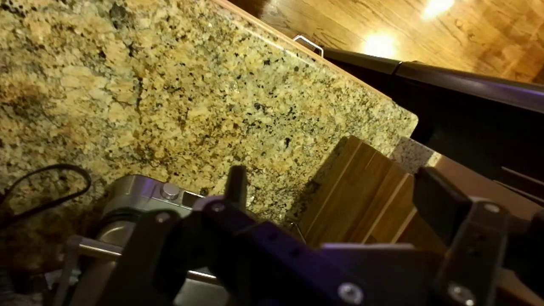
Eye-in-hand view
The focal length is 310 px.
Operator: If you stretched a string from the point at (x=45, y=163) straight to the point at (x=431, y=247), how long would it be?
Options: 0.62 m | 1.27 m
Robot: 0.62 m
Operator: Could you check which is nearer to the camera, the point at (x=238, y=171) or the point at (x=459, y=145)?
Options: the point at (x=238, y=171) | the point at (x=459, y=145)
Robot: the point at (x=238, y=171)
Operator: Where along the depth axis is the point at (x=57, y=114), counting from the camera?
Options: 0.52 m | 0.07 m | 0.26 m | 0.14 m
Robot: 0.52 m
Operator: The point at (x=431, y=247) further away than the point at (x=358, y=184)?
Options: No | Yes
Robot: No
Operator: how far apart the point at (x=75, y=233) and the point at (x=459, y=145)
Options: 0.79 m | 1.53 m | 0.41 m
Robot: 0.79 m
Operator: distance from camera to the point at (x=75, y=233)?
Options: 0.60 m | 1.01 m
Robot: 0.60 m
